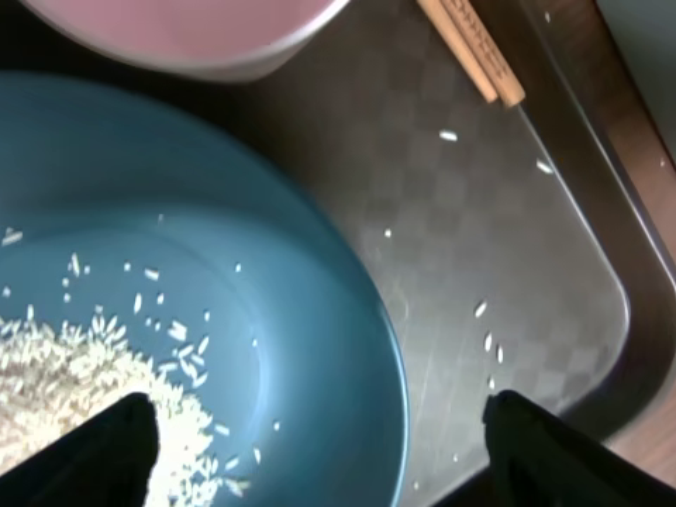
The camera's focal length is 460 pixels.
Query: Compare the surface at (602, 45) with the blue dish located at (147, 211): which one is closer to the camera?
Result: blue dish located at (147, 211)
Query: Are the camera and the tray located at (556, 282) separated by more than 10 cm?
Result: yes
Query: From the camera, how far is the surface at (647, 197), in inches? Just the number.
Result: 7.5
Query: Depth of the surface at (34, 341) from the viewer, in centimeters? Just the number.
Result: 15.4
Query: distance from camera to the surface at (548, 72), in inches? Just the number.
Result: 6.5
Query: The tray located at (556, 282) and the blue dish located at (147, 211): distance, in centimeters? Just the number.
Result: 16.0
